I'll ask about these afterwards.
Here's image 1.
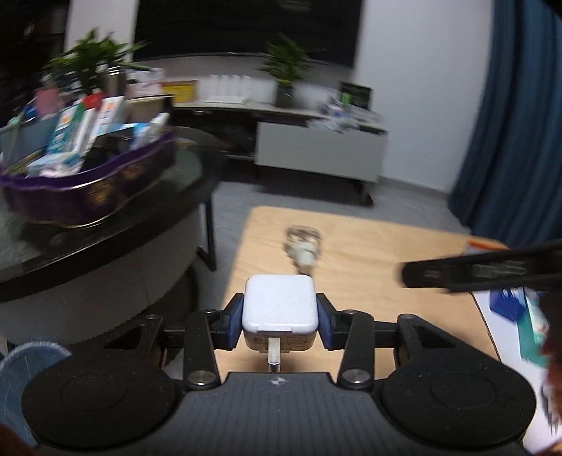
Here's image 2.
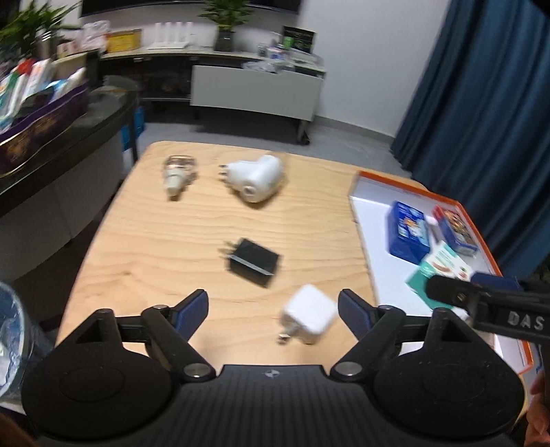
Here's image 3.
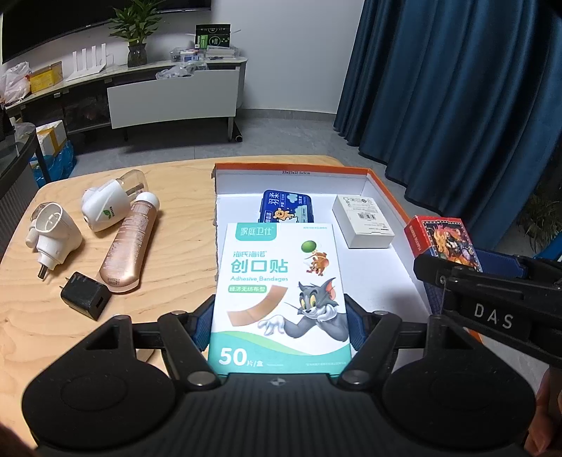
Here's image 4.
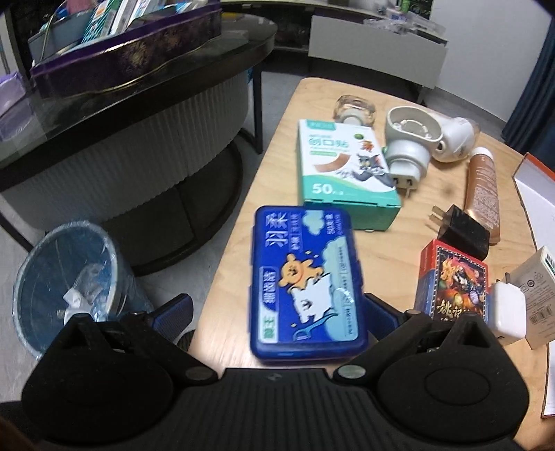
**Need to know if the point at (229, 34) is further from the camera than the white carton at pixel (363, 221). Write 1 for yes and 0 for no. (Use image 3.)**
1

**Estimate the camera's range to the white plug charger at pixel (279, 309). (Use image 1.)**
Roughly 13.0 centimetres from the viewpoint.

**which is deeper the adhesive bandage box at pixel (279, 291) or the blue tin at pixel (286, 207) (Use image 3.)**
The blue tin is more distant.

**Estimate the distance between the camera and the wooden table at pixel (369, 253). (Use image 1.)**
36.4 centimetres or so.

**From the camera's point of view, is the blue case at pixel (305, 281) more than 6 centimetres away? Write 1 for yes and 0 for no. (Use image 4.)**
1

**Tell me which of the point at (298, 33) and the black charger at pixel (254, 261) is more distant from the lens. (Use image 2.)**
the point at (298, 33)

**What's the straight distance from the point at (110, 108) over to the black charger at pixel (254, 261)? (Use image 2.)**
Best guess: 40.7 centimetres.

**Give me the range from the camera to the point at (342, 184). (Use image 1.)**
Maybe 156.6 centimetres.

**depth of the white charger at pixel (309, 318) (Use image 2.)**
Roughly 20.4 centimetres from the viewpoint.

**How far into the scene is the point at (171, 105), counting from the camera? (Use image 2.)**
Maybe 137.6 centimetres.

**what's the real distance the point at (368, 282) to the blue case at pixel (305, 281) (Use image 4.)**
I'd say 5.9 centimetres.

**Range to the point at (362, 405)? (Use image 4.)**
That's 4.7 centimetres.

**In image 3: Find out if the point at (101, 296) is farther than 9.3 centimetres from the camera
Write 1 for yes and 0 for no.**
1

